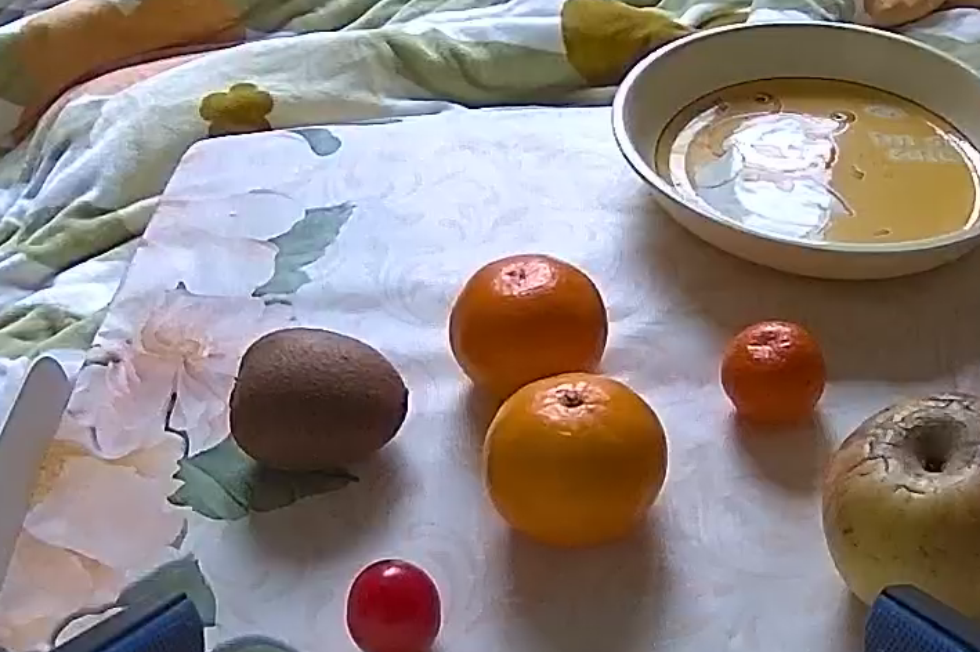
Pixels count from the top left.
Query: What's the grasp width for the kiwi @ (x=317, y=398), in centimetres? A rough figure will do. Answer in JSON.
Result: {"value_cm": 6}
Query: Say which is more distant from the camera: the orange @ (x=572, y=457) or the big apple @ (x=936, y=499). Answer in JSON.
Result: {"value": "orange"}
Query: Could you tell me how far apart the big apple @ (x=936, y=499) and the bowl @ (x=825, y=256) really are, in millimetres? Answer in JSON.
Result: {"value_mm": 138}
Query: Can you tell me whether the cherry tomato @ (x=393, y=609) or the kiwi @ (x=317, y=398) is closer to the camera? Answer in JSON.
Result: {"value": "cherry tomato"}
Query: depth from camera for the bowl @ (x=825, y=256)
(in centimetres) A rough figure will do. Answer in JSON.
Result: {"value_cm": 38}
